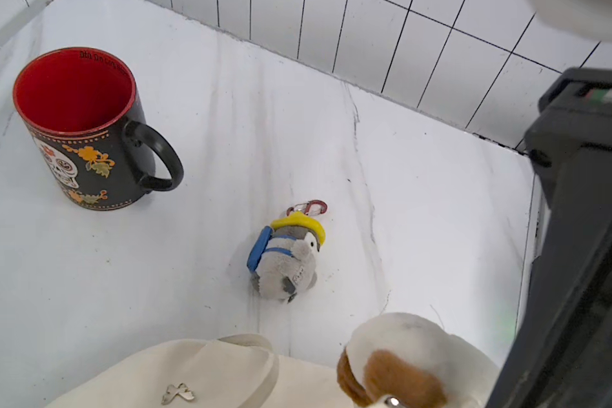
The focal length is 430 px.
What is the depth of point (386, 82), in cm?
63.2
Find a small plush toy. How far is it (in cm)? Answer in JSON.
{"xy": [281, 265], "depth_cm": 41.0}
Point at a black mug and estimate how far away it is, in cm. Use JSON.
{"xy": [74, 90], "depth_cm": 42.0}
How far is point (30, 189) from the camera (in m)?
0.456
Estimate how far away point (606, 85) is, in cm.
12.2
